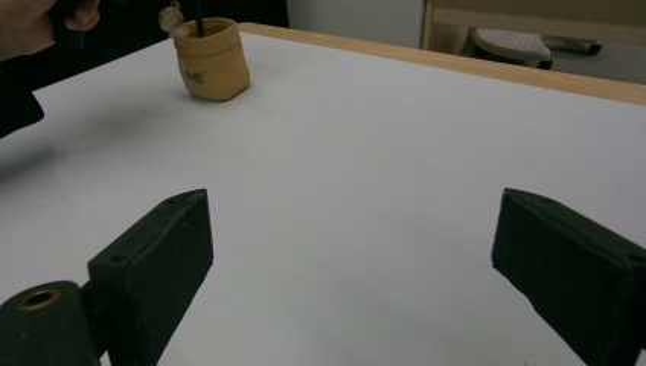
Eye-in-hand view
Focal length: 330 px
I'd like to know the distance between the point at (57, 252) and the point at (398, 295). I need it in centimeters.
24.6 centimeters
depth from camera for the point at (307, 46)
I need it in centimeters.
Looks like 51.2 centimeters.
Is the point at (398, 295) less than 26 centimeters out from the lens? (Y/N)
Y.
